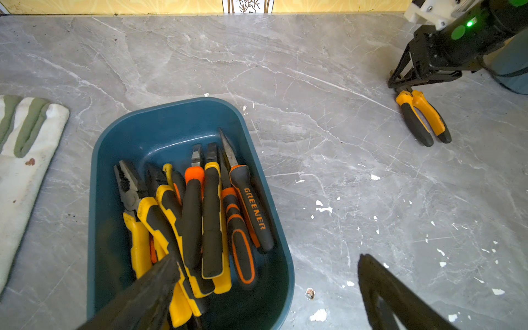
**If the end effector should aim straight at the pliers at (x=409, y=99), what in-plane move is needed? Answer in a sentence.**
Shift 259 millimetres right and 29 millimetres up.

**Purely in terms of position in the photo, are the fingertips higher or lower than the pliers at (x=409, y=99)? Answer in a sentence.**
The fingertips are lower in the photo.

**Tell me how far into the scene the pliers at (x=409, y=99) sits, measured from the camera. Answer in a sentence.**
The pliers at (x=409, y=99) sits about 331 millimetres away.

